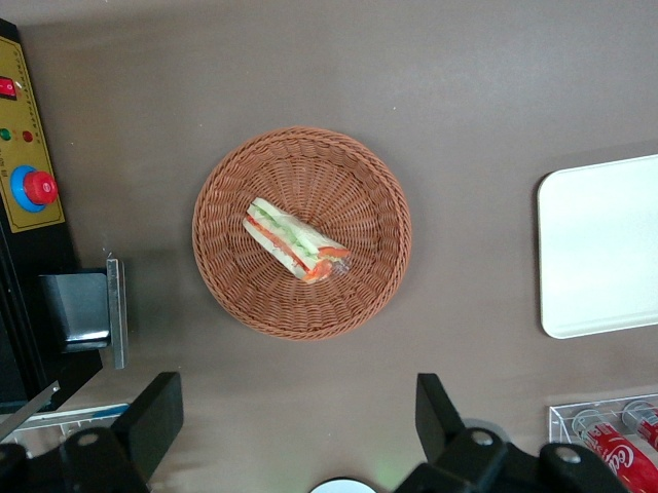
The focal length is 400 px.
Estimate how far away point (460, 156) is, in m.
0.562
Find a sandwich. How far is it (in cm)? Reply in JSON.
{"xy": [295, 240], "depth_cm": 48.7}
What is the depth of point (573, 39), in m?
0.526
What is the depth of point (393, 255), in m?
0.552
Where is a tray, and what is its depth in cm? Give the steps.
Position in the image: (600, 248)
Endpoints: (597, 164), (597, 333)
Size in pixels = 333 - 164 = 169 px
True size ≈ 26.6 cm
Distance = focal length × true size / size in pixels = 400 × 26.6 / 169 = 63.0 cm
